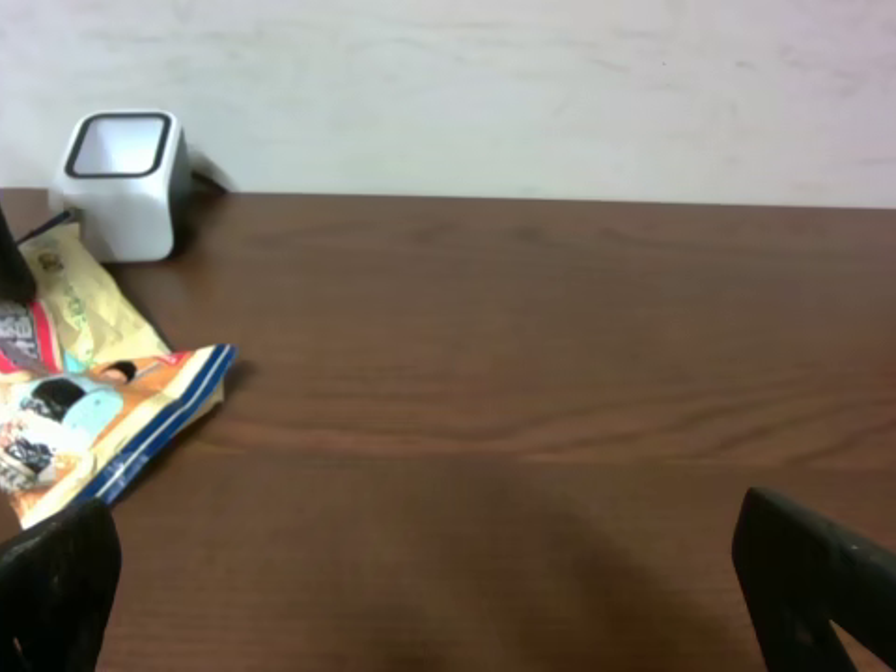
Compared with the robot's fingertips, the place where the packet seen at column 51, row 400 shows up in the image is higher.
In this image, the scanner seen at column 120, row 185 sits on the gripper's left.
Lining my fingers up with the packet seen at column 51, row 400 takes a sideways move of 17.1 cm to the left.
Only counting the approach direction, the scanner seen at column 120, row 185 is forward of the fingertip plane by 36.9 cm.
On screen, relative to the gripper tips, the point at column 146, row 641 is lower.
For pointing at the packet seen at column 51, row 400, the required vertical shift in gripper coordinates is down.
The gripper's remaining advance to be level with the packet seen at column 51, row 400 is 16.9 cm.
